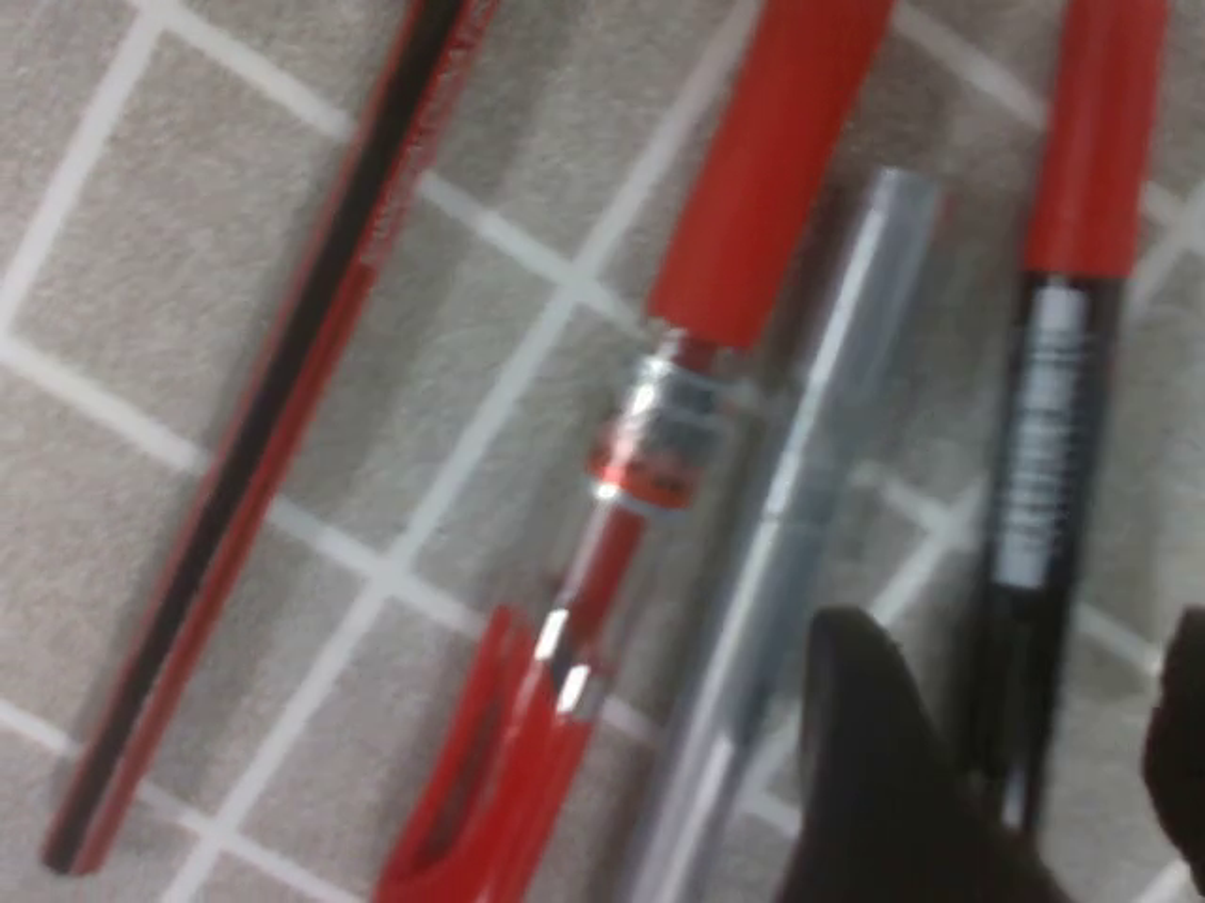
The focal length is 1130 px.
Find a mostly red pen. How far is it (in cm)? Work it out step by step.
Position in the image: (479, 828)
Opposite edges: (597, 436), (699, 479)
Size in the image = √((699 − 597)² + (479 − 436)²) = 111 px
Physical size ≈ 1.2 cm
Depth = focal length × physical size / size in the image = 1130 × 1.2 / 111 = 12.2 cm
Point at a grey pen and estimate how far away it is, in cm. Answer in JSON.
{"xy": [821, 414], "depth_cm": 12.3}
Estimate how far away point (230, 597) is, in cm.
13.4
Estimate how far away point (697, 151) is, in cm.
12.1
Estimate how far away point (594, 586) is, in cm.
12.7
